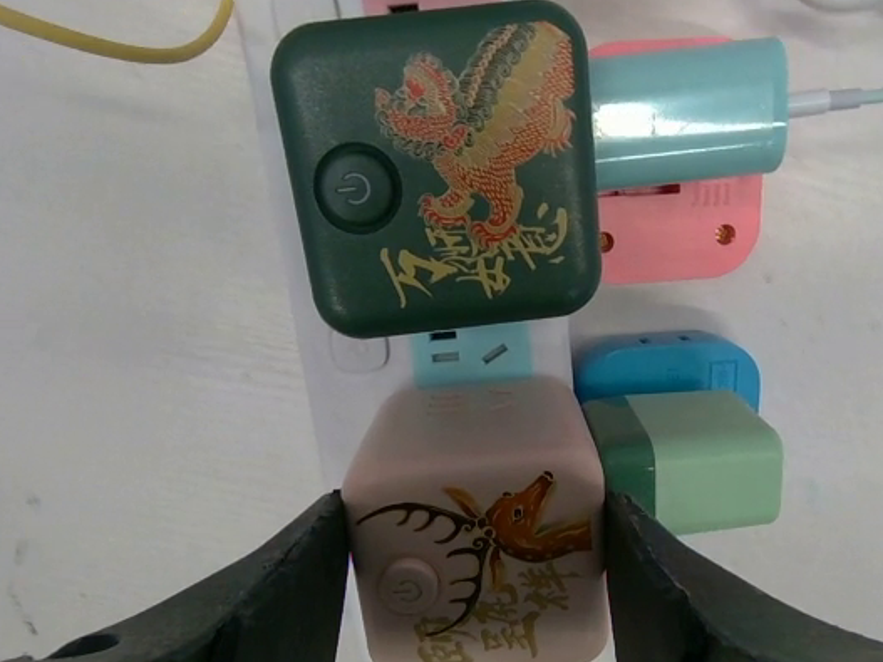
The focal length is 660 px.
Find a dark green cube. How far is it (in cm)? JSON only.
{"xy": [433, 155], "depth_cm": 11.8}
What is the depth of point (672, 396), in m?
0.185
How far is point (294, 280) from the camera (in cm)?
20.9
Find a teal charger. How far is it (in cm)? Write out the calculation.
Pixel: (686, 113)
Edges: (683, 48), (697, 177)
Apparent size = √((697 − 683)² + (177 − 48)²) = 130 px
Physical size ≈ 2.9 cm
Distance = focal length × physical size ÷ apparent size = 660 × 2.9 ÷ 130 = 14.7 cm
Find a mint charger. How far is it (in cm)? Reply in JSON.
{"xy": [686, 460], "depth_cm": 15.6}
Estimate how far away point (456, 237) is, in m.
0.123
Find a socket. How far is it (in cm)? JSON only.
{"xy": [357, 377], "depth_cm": 21.9}
